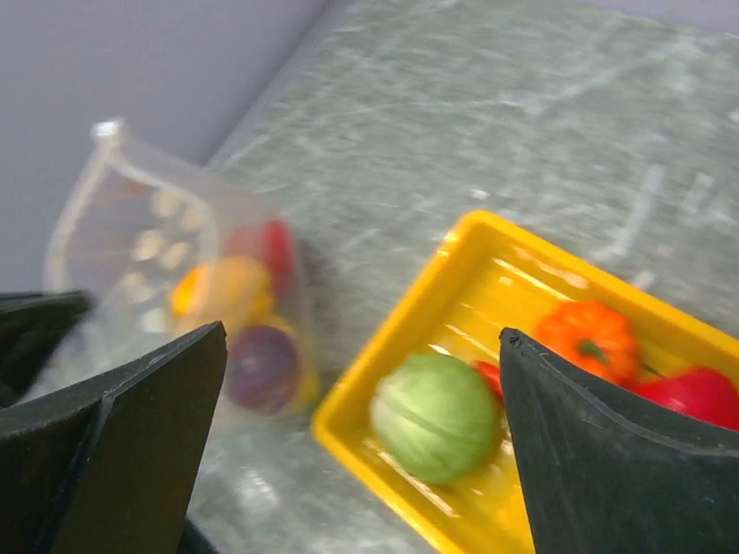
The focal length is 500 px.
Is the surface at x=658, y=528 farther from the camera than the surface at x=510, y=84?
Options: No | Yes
No
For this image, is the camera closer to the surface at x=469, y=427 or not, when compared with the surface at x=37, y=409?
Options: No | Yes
No
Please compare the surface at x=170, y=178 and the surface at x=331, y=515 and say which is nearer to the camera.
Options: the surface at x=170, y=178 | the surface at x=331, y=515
the surface at x=170, y=178
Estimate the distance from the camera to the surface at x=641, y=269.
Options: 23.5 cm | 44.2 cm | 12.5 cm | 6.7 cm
44.2 cm
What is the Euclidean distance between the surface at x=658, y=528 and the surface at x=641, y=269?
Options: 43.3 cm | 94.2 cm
43.3 cm
